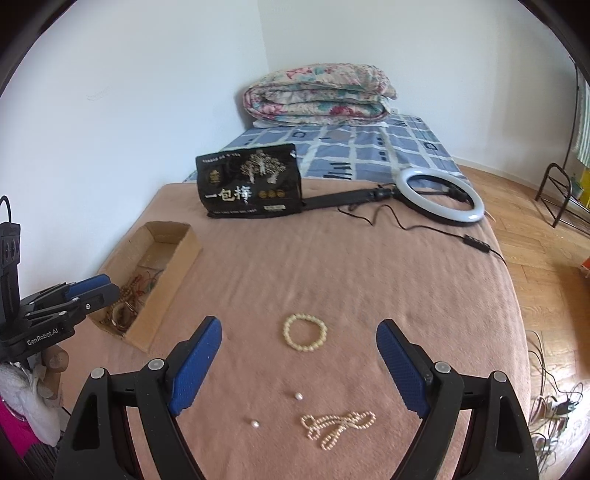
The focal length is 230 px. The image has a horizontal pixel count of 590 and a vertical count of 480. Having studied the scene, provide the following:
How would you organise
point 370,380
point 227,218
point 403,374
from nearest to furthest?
point 403,374
point 370,380
point 227,218

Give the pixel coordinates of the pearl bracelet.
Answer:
(305,331)

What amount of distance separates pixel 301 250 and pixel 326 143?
59.1cm

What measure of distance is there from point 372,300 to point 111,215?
27.60 inches

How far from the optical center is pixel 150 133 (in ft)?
1.82

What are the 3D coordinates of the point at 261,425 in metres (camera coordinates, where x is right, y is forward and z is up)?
(-0.044, 0.223, -0.210)

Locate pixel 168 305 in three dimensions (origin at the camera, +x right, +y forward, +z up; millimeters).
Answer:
(-232, 356, -89)

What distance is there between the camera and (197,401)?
24.5 cm

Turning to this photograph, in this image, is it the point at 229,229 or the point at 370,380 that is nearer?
the point at 370,380

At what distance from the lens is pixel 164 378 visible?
0.209 ft

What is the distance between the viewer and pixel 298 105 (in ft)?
3.06

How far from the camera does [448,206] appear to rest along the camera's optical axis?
44.9cm

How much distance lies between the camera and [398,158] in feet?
2.22

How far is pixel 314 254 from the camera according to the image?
404 mm

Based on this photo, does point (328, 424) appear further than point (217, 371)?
No

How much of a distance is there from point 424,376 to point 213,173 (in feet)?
1.69

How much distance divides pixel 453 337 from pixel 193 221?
59.5cm

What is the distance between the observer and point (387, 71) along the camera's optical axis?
3.263 feet
